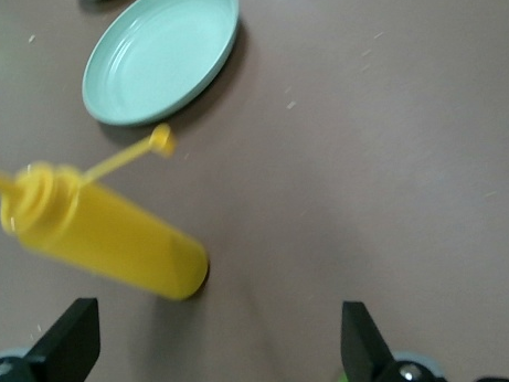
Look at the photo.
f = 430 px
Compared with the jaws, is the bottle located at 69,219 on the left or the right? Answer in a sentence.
To line up with the bottle located at 69,219, the gripper must shift left.

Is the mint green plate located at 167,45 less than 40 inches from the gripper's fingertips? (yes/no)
yes

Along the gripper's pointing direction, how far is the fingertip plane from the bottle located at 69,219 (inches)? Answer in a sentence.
The fingertips would come level with the bottle located at 69,219 after a forward move of 2.7 inches.

